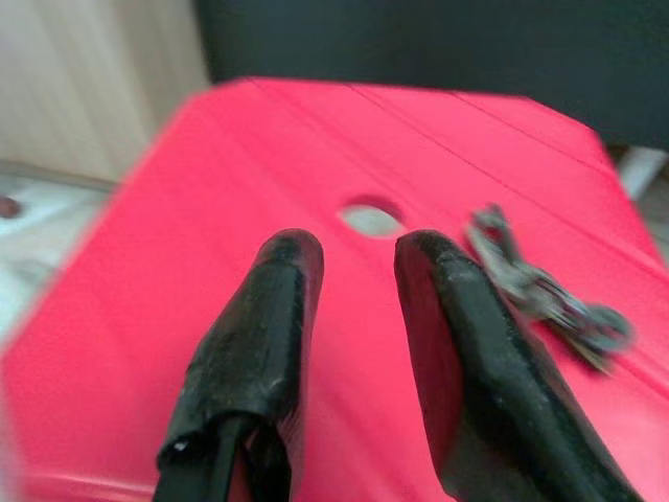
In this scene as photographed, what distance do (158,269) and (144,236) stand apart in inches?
0.95

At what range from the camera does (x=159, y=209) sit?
0.210 meters

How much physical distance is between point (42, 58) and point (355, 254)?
2.062 feet

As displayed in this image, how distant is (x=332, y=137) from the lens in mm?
260

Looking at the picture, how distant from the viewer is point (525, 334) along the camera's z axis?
0.061 metres

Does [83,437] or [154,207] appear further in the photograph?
[154,207]

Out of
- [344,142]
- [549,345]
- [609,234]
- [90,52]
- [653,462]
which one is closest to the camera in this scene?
[653,462]

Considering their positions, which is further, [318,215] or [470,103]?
[470,103]

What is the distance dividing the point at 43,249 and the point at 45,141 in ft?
0.676

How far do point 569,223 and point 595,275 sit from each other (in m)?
0.036

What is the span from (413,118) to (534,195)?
0.096 m

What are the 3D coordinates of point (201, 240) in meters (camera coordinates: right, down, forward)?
(-0.059, -0.003, 0.194)

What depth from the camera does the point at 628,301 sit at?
0.169 m

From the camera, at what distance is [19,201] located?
2.930 feet

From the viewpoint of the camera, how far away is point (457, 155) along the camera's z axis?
24.9 cm

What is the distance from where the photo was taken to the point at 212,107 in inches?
11.23

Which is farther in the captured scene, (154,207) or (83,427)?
(154,207)

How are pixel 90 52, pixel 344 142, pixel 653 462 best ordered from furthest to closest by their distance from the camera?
pixel 90 52 → pixel 344 142 → pixel 653 462

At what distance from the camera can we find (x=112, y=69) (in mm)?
562

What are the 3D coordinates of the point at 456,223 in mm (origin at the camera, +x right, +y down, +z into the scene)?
(62, -11, 206)

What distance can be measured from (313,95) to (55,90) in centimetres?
53.1

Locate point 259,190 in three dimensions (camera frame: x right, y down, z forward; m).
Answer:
(-0.037, -0.029, 0.223)

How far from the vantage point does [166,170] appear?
23.4 cm
